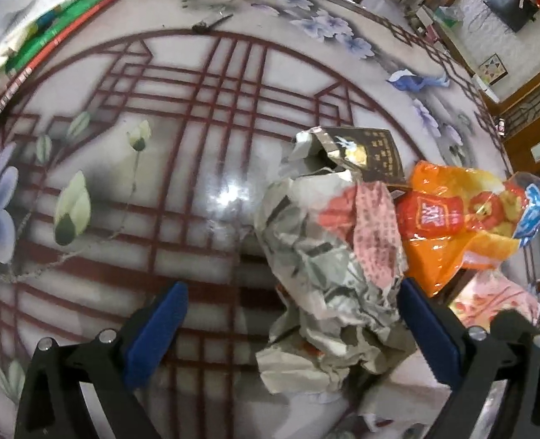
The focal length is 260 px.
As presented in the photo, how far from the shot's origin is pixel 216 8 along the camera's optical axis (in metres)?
0.202

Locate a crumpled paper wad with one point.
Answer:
[329, 262]

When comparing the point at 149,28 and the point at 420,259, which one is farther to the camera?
the point at 149,28

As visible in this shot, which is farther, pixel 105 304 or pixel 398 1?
pixel 398 1

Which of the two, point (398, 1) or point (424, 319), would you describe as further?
point (398, 1)

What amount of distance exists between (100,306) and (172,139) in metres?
0.103

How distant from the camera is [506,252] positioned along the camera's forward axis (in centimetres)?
12.2

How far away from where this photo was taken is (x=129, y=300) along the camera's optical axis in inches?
4.37

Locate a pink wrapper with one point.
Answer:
(493, 301)

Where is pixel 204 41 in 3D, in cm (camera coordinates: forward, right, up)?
(17.9, -6.0, 15.0)

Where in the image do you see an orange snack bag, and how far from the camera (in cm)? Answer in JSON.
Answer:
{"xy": [455, 220], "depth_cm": 13.5}

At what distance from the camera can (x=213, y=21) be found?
0.188m

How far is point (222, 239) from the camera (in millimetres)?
135

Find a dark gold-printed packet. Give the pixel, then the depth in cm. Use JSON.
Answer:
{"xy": [374, 153], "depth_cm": 15.5}

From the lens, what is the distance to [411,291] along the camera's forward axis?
3.61 inches

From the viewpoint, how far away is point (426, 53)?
1.053 ft

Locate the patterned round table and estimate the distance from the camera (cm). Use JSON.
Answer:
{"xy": [135, 178], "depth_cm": 13.1}

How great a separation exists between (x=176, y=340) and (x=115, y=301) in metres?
0.036

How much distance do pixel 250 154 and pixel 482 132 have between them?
38.1cm

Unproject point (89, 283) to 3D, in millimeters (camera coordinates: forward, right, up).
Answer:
(107, -93, -34)

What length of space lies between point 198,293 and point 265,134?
0.106 metres

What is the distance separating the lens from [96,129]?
0.432ft
